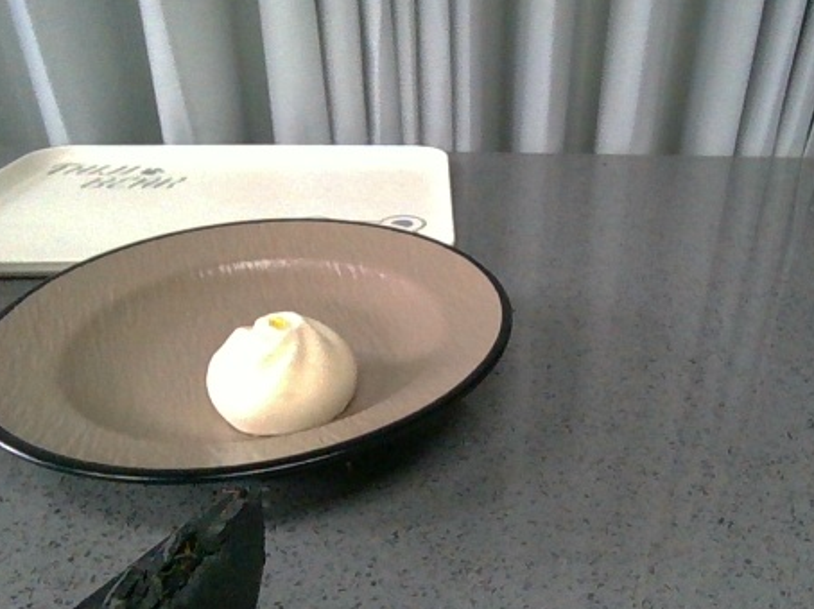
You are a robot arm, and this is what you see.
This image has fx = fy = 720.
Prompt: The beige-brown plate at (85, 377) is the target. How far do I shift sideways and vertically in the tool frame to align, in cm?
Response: 17.1 cm to the left / 8.7 cm down

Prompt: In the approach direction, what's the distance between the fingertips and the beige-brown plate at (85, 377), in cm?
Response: 17.2 cm

